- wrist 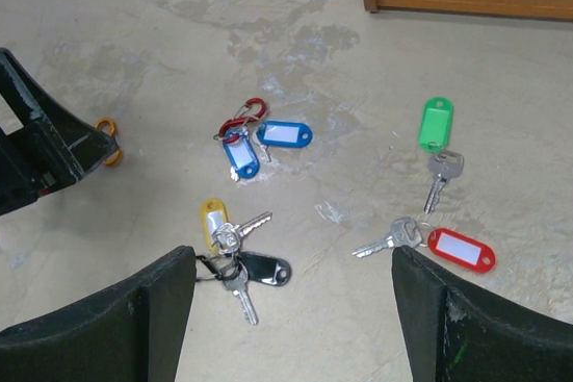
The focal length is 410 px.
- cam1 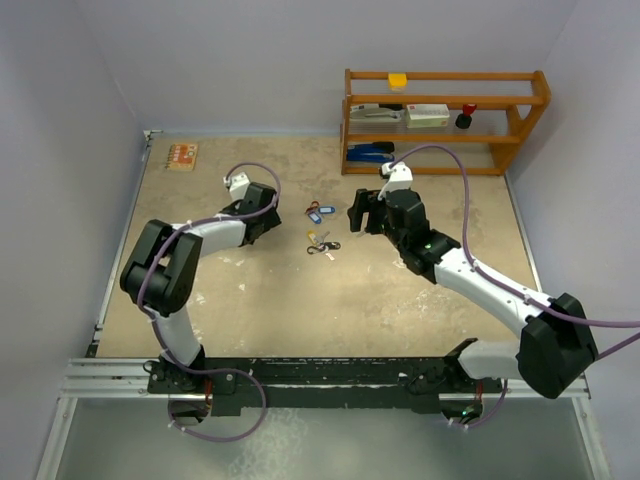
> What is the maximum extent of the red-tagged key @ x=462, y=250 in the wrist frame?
Looks like 49 mm.
